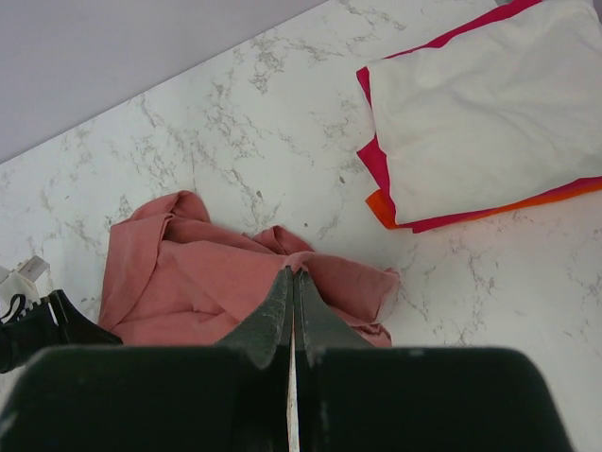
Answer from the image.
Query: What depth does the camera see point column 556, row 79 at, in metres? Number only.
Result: 0.345
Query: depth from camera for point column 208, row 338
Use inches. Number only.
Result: 18.8
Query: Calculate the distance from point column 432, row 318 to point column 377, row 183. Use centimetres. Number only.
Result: 18.4
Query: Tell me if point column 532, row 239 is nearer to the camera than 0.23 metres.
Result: No
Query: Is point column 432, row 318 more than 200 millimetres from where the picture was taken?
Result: Yes
